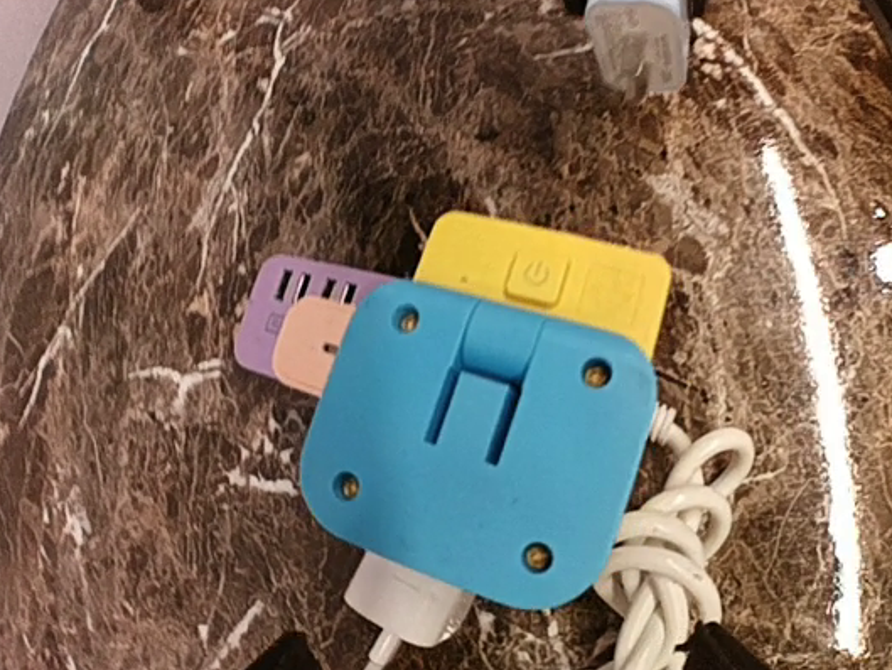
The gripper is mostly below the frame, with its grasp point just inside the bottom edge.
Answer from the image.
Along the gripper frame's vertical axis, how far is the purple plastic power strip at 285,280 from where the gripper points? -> Up 1.0 inches
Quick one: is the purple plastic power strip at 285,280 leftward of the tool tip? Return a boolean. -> True
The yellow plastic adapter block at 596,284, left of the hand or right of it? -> Right
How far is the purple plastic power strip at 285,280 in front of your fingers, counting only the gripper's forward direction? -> 6.0 inches
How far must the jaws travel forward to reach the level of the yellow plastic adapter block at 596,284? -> 2.4 inches
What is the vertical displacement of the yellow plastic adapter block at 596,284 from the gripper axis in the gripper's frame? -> Up 2.0 inches
